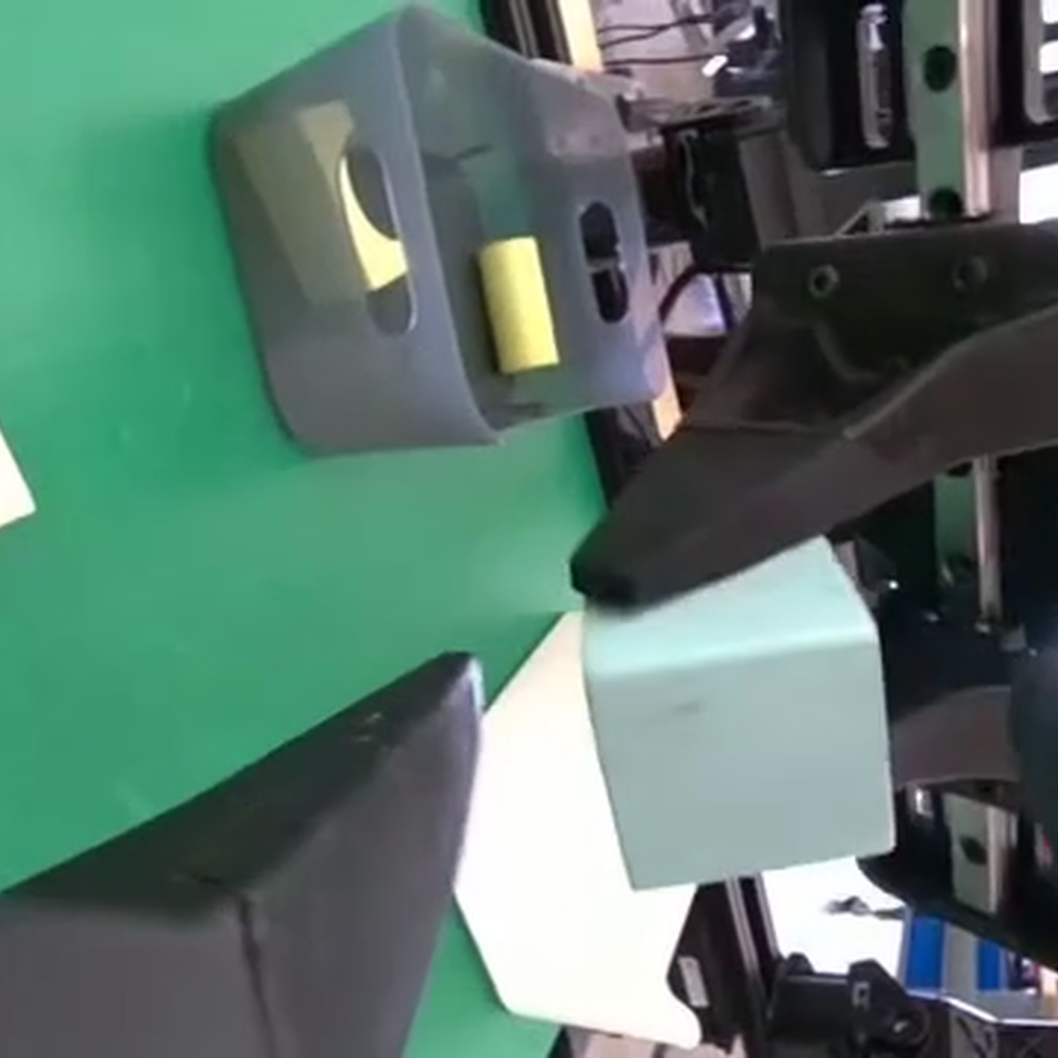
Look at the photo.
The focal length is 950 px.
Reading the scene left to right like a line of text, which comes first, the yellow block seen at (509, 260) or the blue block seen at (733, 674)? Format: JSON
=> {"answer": "the yellow block"}
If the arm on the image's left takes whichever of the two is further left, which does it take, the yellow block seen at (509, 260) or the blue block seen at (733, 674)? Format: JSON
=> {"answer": "the yellow block"}
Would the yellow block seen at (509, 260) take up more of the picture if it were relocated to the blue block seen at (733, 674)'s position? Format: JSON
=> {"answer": "yes"}
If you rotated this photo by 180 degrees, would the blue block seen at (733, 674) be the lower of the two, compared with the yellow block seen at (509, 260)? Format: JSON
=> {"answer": "no"}
